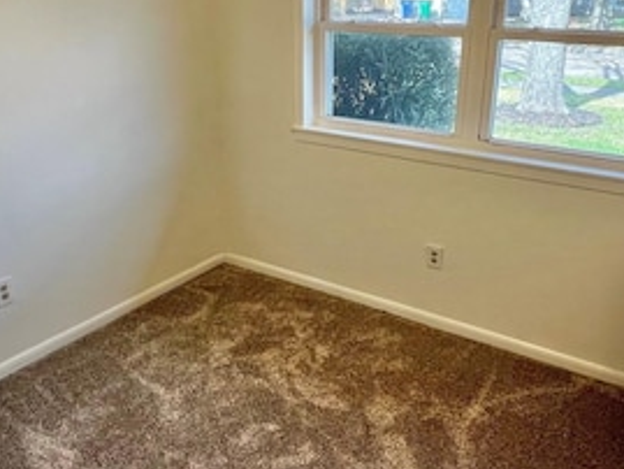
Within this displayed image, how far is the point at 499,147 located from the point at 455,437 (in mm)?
1190

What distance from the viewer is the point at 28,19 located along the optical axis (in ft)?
7.67

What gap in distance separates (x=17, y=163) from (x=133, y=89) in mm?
644

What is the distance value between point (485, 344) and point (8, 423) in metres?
2.00

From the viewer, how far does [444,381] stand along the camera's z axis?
2523mm

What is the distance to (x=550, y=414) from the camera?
2319mm

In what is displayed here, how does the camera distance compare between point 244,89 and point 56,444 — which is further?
point 244,89

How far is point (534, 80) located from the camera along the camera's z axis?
241 cm

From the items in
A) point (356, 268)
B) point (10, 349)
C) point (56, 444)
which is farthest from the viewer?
point (356, 268)

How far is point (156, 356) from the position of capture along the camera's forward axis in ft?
8.94

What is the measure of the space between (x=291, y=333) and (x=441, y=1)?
5.38 ft

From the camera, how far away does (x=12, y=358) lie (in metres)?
2.63

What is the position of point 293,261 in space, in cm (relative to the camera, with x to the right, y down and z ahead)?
(-9, 14, 334)

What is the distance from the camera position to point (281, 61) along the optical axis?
2.96 m

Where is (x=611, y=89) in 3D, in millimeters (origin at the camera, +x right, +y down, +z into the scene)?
(1155, -561, 2264)

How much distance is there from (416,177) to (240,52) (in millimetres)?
1138

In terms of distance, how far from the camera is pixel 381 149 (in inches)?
109

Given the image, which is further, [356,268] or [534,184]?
[356,268]

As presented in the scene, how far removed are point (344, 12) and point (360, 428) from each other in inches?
72.9

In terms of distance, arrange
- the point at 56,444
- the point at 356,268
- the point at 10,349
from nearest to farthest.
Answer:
the point at 56,444 < the point at 10,349 < the point at 356,268

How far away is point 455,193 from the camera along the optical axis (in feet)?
8.66

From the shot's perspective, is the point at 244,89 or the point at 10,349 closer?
the point at 10,349

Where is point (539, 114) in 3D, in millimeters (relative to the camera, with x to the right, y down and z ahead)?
(943, -498, 2443)
